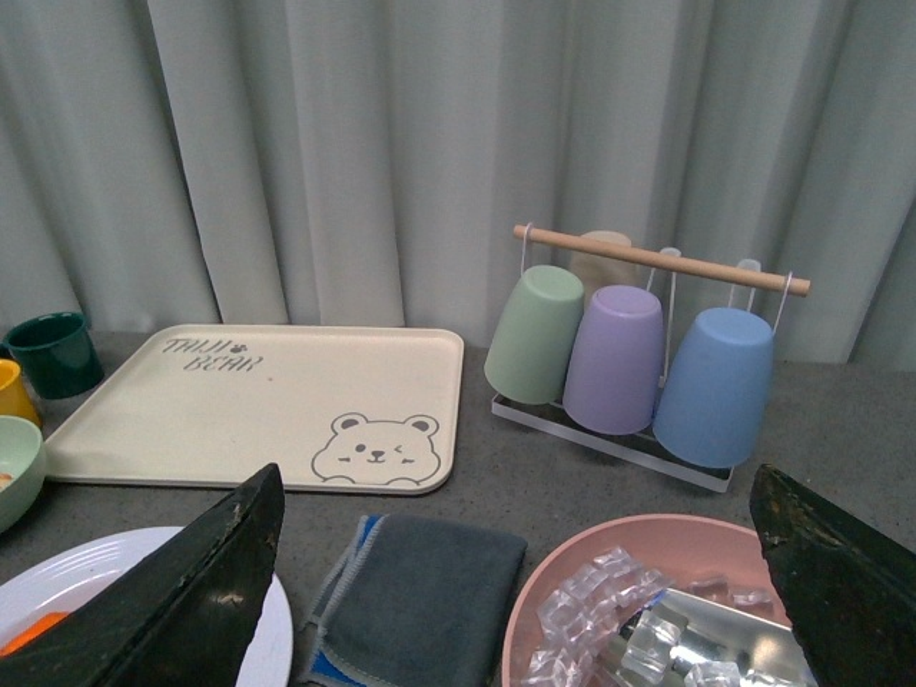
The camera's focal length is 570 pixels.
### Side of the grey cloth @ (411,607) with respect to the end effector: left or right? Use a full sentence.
To bring the tool in line with the grey cloth @ (411,607), nudge it left.

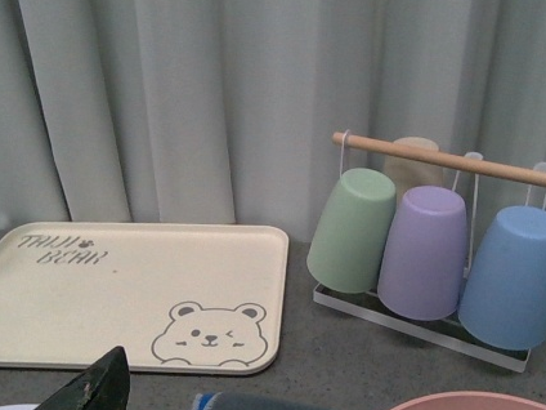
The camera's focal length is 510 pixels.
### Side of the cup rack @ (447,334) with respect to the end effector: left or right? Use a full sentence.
To bring the tool in line with the cup rack @ (447,334), nudge it right.

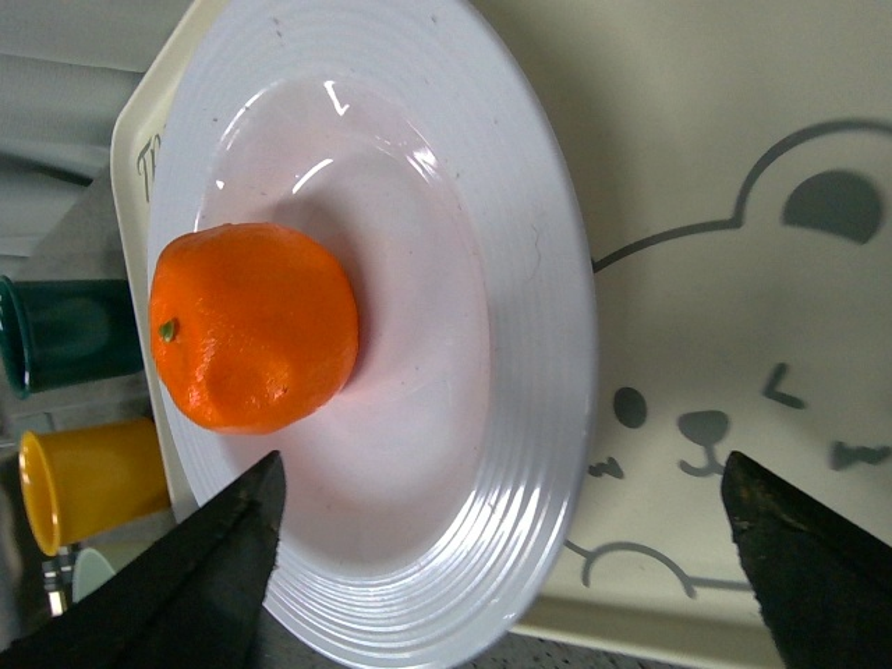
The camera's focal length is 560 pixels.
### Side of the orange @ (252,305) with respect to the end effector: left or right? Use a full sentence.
To bring the tool in line with the orange @ (252,305), nudge it left.

